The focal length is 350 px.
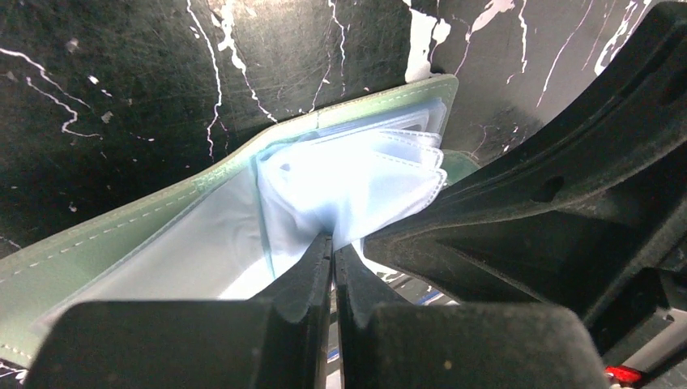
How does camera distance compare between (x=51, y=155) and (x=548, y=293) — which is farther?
(x=548, y=293)

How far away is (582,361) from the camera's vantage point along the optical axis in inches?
1.20

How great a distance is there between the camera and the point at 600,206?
8.7 cm

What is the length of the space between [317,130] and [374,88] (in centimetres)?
2.4

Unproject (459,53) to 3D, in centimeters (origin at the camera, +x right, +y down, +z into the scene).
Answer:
(4.4, -5.2, 12.6)

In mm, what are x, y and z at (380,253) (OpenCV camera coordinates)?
(18, 23, 143)

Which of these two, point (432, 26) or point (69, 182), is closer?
point (69, 182)

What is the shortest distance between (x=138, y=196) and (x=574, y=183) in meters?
0.116

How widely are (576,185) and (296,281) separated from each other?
0.241ft

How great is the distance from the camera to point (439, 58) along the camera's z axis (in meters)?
0.123

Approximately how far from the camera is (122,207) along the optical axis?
0.097 m

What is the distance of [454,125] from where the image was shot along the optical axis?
158 millimetres

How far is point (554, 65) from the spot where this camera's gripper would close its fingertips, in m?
0.134

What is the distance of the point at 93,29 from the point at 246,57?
0.032m

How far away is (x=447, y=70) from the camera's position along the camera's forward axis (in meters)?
0.130

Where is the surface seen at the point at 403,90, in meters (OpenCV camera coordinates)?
(0.023, -0.037, 0.120)

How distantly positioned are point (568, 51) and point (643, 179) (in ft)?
0.358

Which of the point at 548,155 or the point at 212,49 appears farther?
the point at 548,155

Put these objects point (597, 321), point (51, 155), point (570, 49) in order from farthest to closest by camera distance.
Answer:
point (570, 49)
point (597, 321)
point (51, 155)

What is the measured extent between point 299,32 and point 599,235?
99mm

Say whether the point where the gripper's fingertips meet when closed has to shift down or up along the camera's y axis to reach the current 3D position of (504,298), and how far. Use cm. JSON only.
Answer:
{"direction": "down", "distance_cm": 1.9}

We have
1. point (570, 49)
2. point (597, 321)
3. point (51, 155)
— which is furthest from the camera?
point (570, 49)

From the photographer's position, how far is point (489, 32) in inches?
4.98

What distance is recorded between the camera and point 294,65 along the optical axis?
0.096m

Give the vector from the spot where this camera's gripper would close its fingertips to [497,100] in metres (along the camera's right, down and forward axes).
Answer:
(0.076, -0.063, 0.012)

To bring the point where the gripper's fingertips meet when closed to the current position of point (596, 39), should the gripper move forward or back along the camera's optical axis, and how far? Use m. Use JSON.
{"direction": "forward", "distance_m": 0.020}

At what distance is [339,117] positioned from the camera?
0.375 feet
